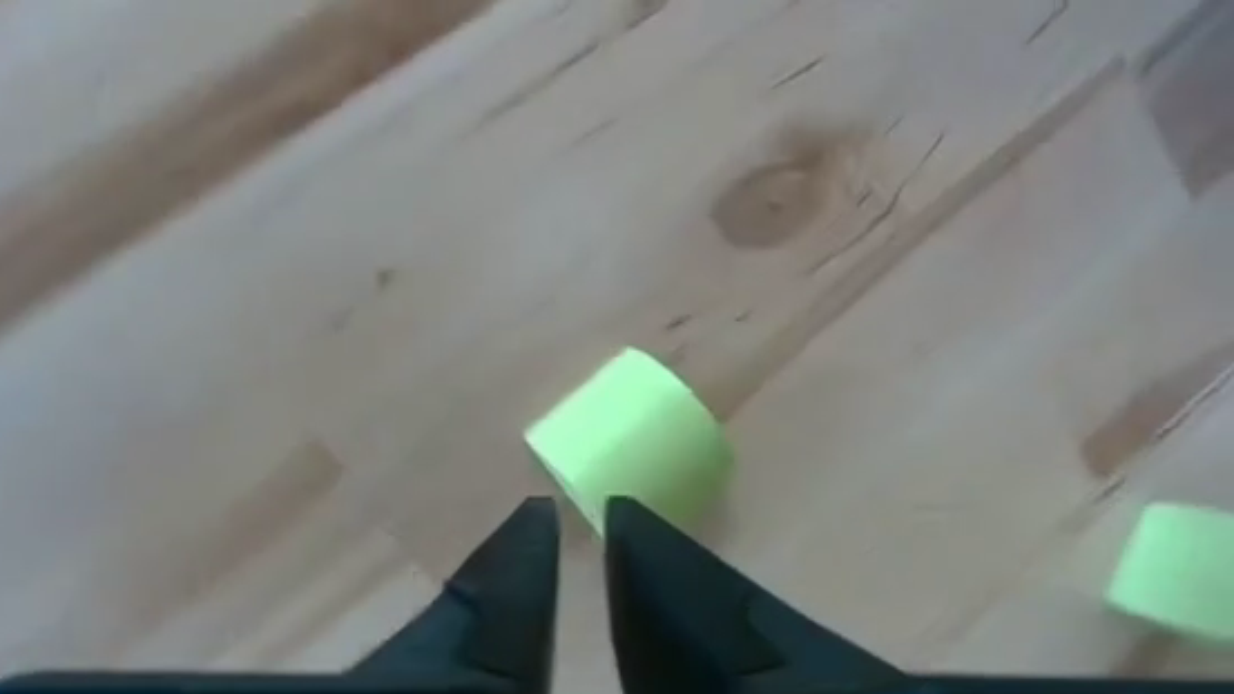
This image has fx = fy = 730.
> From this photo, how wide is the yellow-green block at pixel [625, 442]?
~29 millimeters
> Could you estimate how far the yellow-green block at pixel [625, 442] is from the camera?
~129 millimeters
